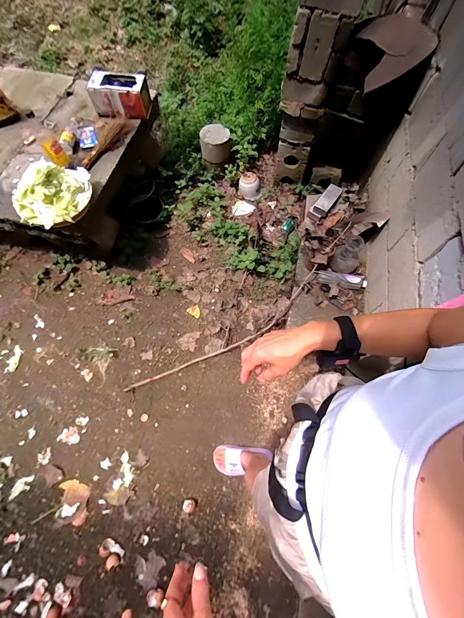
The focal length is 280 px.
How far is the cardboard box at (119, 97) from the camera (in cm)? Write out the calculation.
Endpoints: (88, 95), (150, 95)
Physical size ≈ 33.0 cm
Apparent size = 150 − 88 = 62 px
Distance from the camera = focal length × physical size ÷ apparent size = 280 × 33.0 ÷ 62 = 149.0 cm
